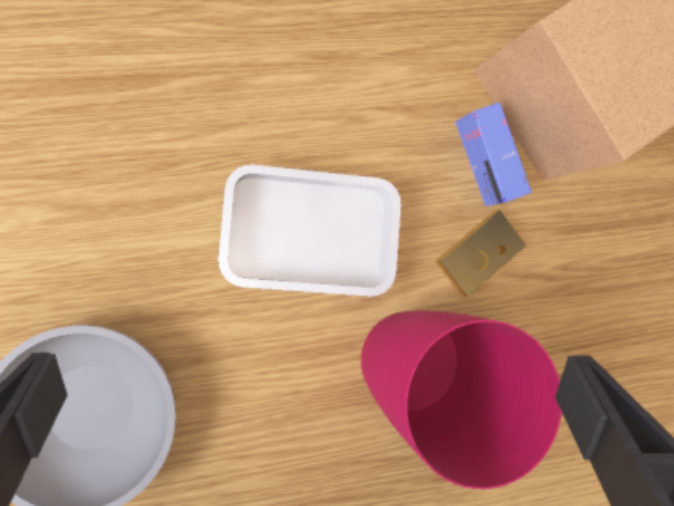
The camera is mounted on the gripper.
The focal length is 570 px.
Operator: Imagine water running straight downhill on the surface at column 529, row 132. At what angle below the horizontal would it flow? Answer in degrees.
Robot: 90°
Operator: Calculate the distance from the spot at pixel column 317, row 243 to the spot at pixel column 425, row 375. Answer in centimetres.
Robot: 12.8 cm
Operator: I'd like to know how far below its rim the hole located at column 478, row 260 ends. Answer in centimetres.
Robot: 0.5 cm
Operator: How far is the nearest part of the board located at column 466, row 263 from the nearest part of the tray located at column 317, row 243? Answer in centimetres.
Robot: 3.9 cm
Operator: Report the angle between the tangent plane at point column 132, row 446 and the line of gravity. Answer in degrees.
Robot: 58°
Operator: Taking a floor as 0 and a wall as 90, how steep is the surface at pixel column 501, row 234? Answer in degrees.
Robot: 0°
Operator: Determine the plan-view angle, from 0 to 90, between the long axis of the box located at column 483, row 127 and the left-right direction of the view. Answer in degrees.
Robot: 70°
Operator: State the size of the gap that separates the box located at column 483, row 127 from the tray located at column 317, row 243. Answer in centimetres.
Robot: 7.3 cm
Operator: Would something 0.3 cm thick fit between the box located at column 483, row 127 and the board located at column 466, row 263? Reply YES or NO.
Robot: YES
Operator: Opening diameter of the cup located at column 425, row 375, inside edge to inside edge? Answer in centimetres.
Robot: 8.7 cm
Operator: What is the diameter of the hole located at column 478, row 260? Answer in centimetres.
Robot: 1.6 cm
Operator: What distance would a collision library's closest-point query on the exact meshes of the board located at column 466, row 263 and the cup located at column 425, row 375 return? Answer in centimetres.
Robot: 2.7 cm
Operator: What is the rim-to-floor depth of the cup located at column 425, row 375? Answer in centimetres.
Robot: 12.5 cm
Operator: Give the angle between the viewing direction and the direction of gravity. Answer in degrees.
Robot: 11°
